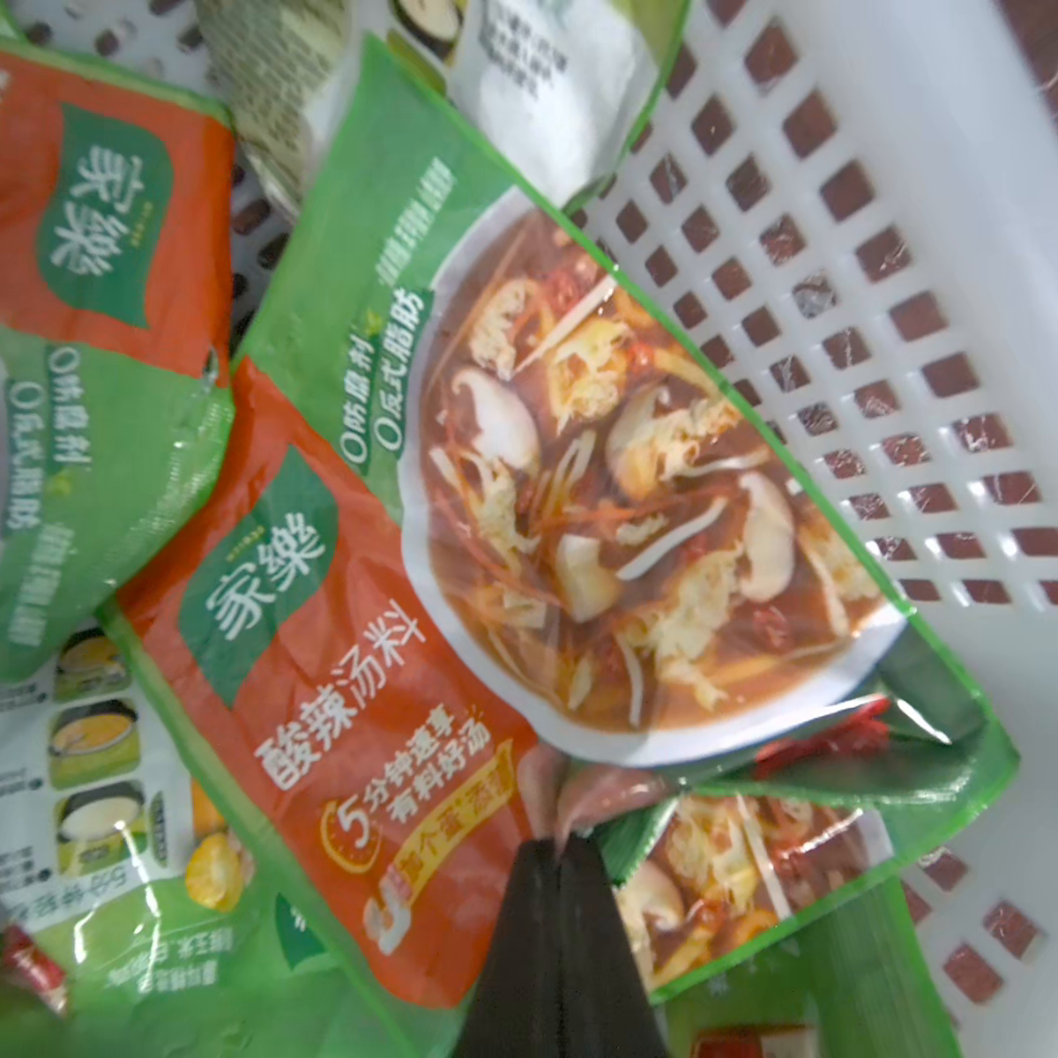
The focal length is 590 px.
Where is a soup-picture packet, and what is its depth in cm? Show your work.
Location: (511, 553)
Endpoints: (220, 805), (725, 382)
Apparent size = √((725 - 220)² + (805 - 382)²) = 659 px
Actual size ≈ 13.2 cm
Depth = focal length · actual size / apparent size = 590 · 13.2 / 659 = 11.8 cm
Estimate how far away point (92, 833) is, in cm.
13.3
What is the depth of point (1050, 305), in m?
0.079
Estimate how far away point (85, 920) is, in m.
0.130
